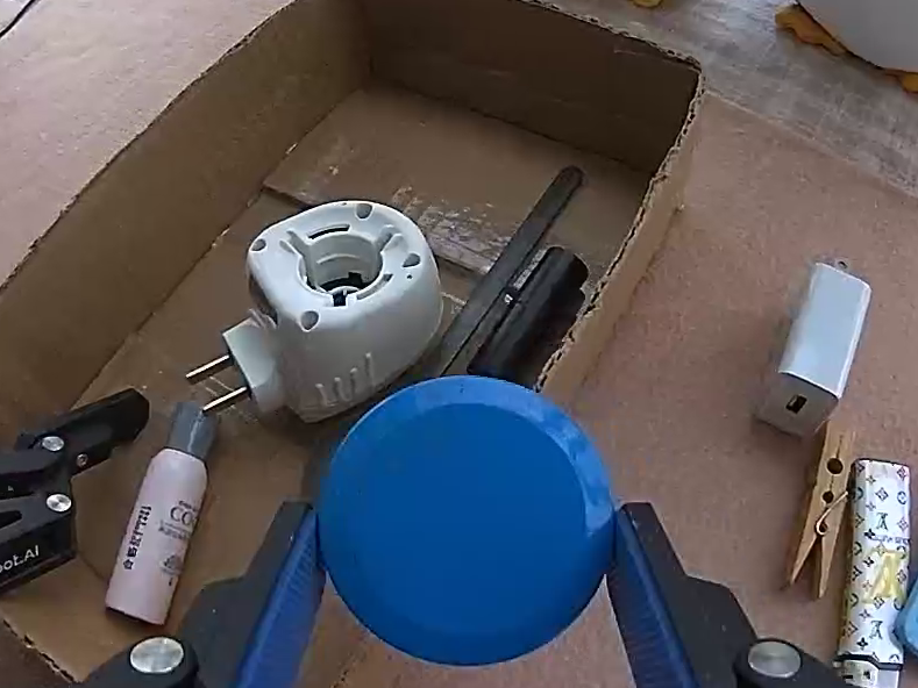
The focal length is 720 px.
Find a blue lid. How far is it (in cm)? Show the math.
Position in the image: (462, 506)
Opposite edges: (319, 520), (612, 520)
Apparent size = 612 - 319 = 293 px
Physical size ~ 4.8 cm
Depth = focal length * physical size / apparent size = 720 * 4.8 / 293 = 11.8 cm
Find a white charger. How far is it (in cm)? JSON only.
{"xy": [805, 391], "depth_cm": 20.3}
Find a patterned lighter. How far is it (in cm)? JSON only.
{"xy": [869, 658], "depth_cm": 17.4}
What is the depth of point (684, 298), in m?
0.256
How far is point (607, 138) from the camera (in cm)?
27.7
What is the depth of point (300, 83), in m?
0.291
